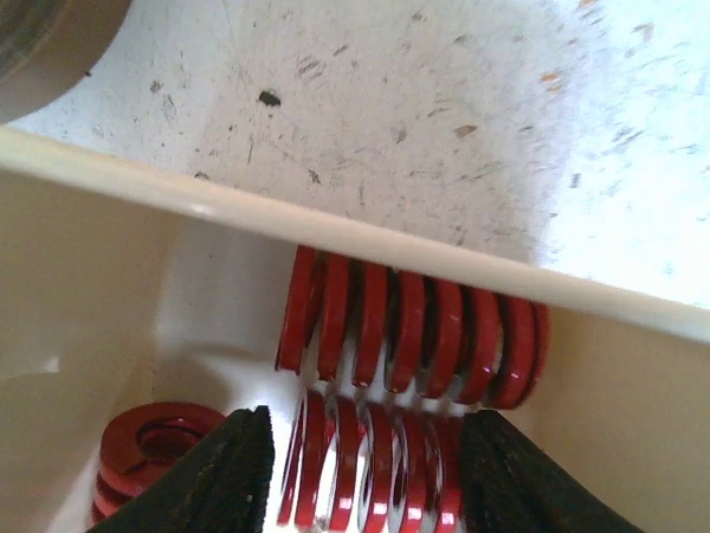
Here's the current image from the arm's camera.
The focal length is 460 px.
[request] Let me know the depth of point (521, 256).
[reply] 11.7 cm
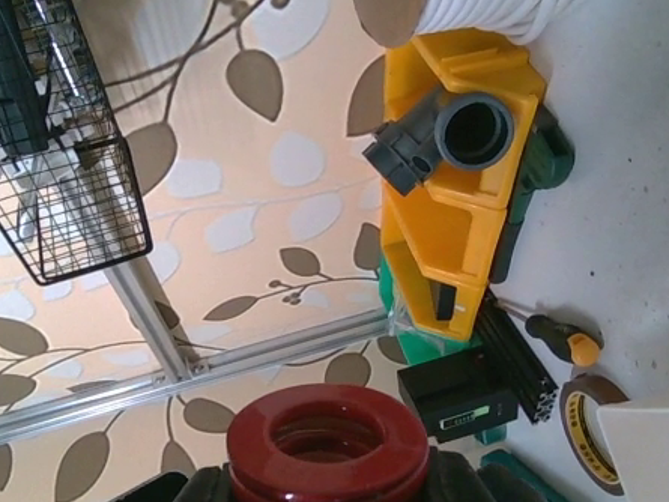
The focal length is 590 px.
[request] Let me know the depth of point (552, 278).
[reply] 53.6 cm
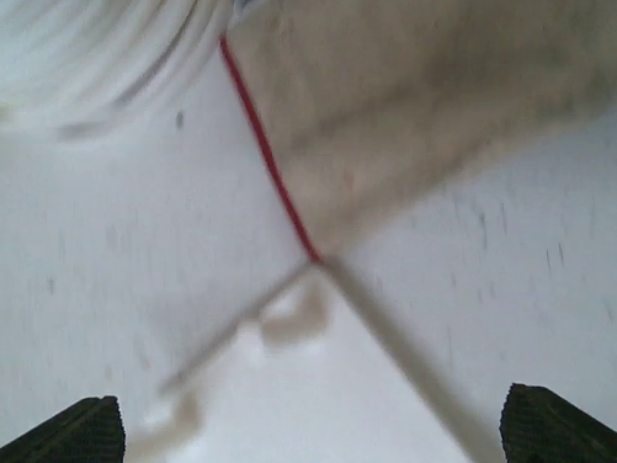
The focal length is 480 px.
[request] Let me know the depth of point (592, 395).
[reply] 18.6 cm
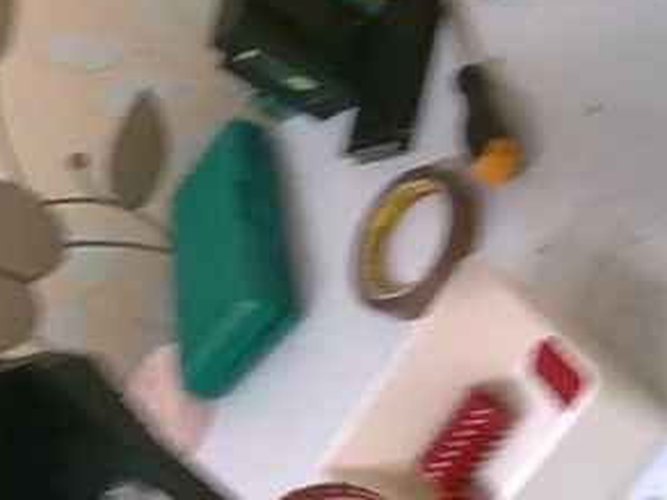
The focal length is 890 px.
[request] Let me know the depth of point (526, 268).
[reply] 50.0 cm
